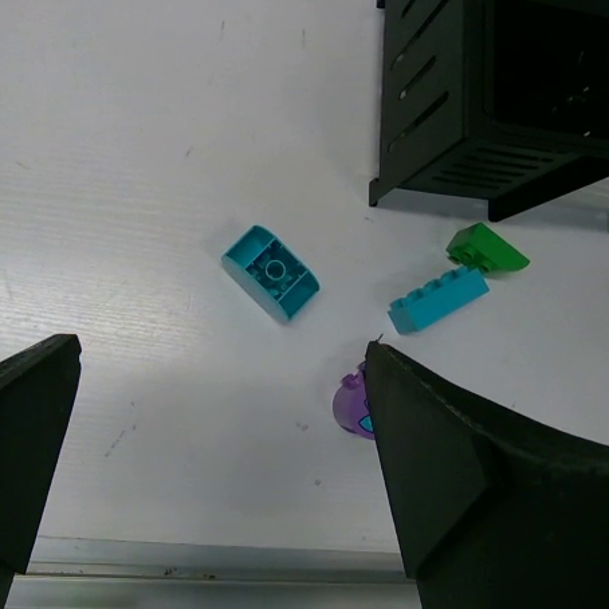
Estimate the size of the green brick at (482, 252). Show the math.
True size: about 4.3 cm
Opposite edges: (458, 233), (506, 272)
Size in the image = sqrt((506 - 458)^2 + (272 - 233)^2) = 62 px
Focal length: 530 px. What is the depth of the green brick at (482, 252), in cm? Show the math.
Depth = focal length * true size / size in the image = 530 * 4.3 / 62 = 36.8 cm
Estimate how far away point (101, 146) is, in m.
0.377
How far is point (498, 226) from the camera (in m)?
0.414
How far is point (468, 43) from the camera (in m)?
0.282
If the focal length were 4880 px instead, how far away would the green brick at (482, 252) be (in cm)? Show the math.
Depth = focal length * true size / size in the image = 4880 * 4.3 / 62 = 338.5 cm
